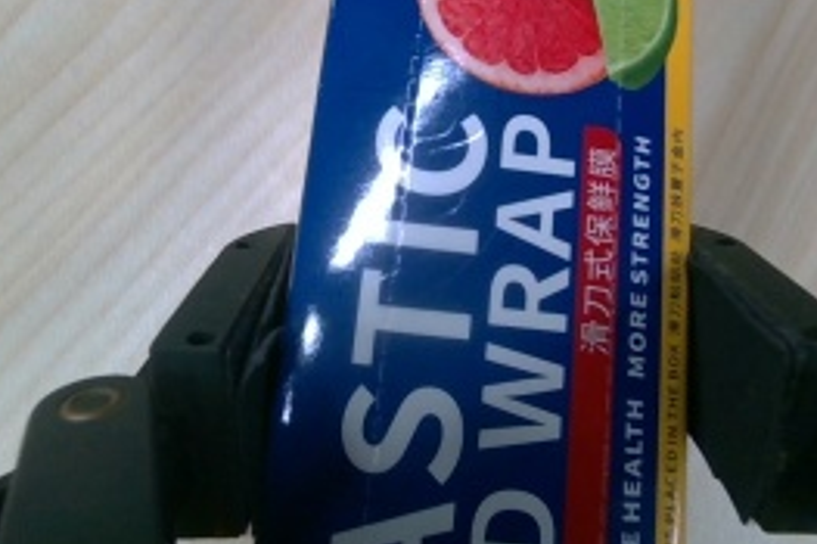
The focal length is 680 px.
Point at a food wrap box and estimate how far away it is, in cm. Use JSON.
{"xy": [479, 455], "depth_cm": 7.6}
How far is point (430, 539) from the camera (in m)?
0.073
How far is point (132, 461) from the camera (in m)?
0.059
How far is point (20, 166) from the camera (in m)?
0.133
